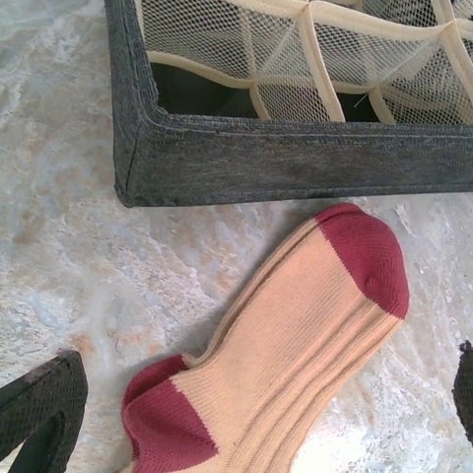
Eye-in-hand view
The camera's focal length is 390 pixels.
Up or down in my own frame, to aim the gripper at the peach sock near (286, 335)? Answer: The gripper should go down.
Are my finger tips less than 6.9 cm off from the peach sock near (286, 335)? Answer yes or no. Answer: no
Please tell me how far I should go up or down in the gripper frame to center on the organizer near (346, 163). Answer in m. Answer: You'd move 0.023 m up.
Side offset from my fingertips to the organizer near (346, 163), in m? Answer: Close to 0.034 m right.
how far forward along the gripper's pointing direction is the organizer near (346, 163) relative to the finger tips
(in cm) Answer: Something like 9.9 cm.
